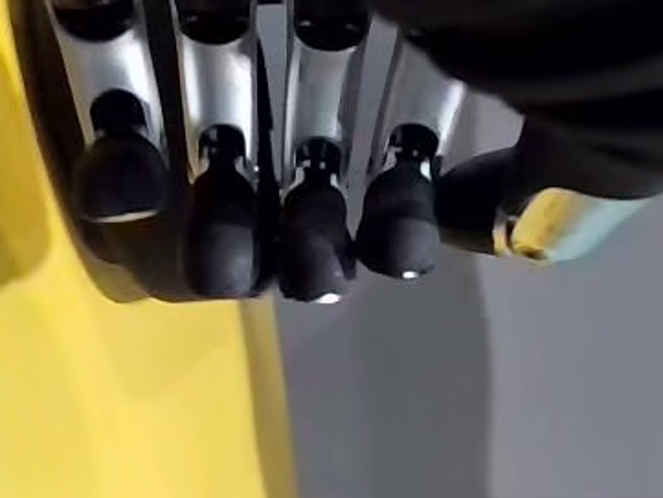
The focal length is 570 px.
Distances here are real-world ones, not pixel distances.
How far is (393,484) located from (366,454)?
0.158 ft

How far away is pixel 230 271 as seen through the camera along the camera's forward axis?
0.334 ft

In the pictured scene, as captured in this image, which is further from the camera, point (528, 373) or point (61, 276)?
point (528, 373)

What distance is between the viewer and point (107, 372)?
0.500 ft

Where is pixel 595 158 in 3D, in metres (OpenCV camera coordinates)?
(0.034, -0.011, 0.082)

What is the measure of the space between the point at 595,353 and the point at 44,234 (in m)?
0.656

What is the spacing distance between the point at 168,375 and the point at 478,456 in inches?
21.87

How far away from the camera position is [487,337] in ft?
2.198

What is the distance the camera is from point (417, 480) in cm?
66.8

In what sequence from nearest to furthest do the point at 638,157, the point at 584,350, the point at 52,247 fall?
the point at 638,157, the point at 52,247, the point at 584,350

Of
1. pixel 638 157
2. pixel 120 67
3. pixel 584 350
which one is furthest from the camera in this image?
pixel 584 350

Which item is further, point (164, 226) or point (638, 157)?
point (164, 226)

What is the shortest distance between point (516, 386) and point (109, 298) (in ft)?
1.949

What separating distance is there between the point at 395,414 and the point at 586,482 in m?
0.226

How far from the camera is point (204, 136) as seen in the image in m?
0.110

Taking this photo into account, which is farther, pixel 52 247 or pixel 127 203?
pixel 52 247

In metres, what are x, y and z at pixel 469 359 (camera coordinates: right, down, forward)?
(0.158, 0.129, 0.671)

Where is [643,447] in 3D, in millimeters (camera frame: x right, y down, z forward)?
(347, 225, 661)

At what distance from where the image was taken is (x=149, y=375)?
0.609ft

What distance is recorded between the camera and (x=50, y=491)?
0.367 ft

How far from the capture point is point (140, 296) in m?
0.181

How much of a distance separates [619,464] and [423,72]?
27.46 inches

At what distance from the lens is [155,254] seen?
143mm
